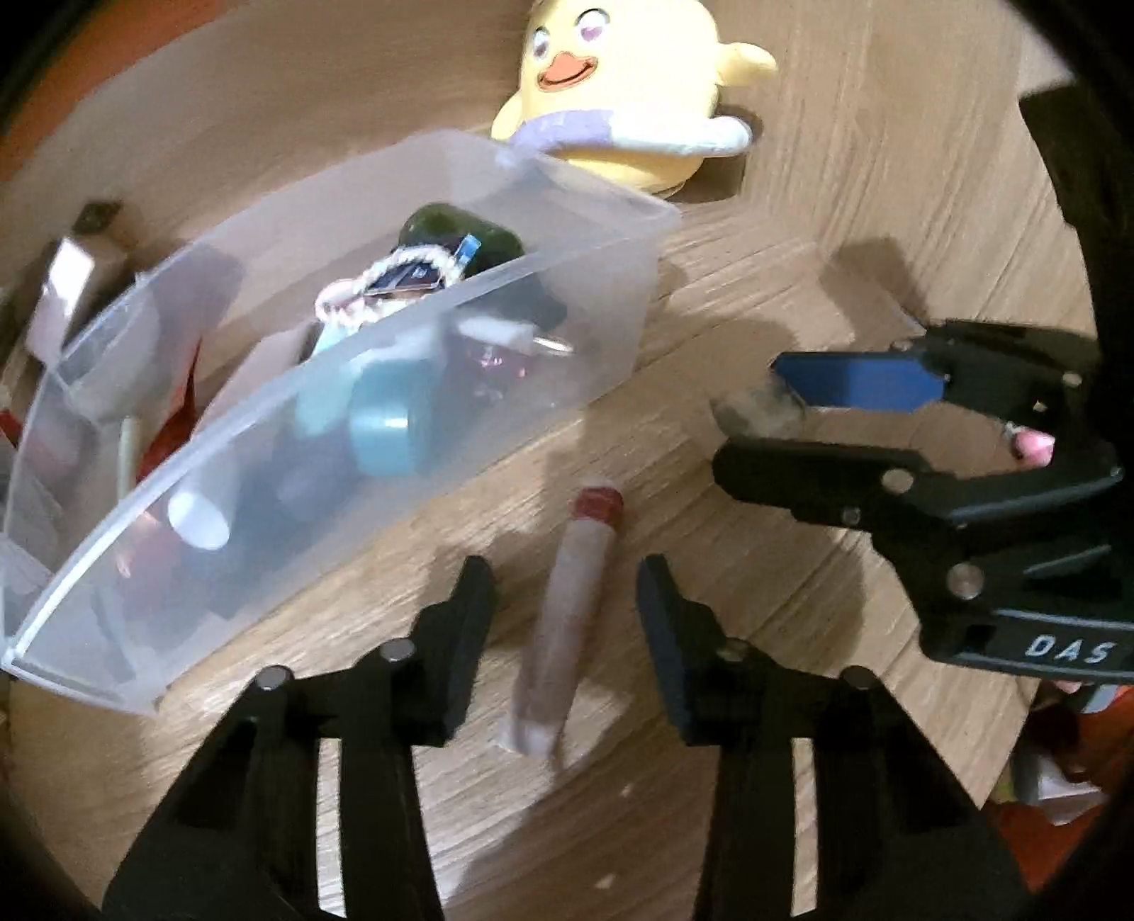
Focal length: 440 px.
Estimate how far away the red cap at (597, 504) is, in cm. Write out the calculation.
Real span ≈ 1.5 cm
Edges: (576, 499), (623, 510)
Span in pixels = √((623 − 576)² + (510 − 499)²) = 48 px
Distance = focal length × real span / span in pixels = 440 × 1.5 / 48 = 13.8 cm
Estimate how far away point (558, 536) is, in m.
0.138
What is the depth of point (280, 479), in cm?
8.8
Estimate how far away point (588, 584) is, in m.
0.119
